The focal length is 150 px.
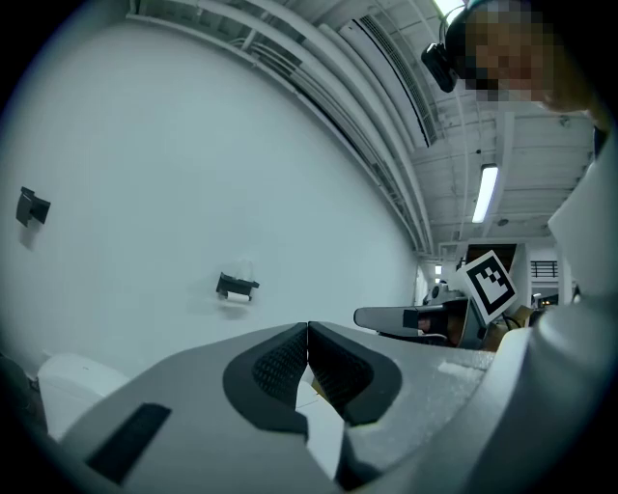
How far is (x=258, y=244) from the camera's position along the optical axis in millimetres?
789

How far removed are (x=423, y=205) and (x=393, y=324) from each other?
248.3cm

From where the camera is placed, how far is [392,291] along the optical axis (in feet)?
7.466

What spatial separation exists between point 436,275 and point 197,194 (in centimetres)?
779.3

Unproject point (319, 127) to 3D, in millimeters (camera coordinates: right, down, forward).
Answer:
(101, -1152, 1184)

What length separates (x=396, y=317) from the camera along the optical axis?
0.123m

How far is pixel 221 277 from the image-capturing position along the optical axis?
2.028 ft

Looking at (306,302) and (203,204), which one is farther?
(306,302)

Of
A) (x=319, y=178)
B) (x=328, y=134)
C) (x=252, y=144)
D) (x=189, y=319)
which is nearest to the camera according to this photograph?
(x=189, y=319)

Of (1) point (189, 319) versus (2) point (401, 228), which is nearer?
(1) point (189, 319)

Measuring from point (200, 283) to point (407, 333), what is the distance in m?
0.770

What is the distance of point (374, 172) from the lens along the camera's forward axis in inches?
65.72

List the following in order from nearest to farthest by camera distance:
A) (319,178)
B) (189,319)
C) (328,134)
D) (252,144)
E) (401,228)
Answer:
(189,319)
(252,144)
(319,178)
(328,134)
(401,228)

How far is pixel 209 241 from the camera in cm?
61.9

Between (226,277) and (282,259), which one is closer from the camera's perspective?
(226,277)

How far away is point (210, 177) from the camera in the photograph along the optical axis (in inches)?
24.31

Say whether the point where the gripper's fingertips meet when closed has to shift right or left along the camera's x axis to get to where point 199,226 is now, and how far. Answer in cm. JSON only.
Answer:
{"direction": "left", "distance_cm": 52.3}

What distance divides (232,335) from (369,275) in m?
1.526

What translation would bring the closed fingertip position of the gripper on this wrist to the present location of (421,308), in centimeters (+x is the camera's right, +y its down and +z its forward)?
(10.5, 0.9, 0.8)

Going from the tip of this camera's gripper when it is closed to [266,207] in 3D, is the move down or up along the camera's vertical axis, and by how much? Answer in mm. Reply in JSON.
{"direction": "up", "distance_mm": 280}

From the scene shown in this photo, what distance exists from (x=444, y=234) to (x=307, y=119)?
3914mm

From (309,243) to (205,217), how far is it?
676 millimetres

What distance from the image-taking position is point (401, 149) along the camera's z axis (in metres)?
1.191

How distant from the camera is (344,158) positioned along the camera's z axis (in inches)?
56.02

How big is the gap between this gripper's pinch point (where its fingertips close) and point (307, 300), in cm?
96.1

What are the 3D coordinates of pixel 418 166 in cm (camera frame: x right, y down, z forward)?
(156.2, -113.7, 163.0)

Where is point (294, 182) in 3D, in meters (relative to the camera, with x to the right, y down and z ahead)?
(-0.097, -0.447, 0.975)
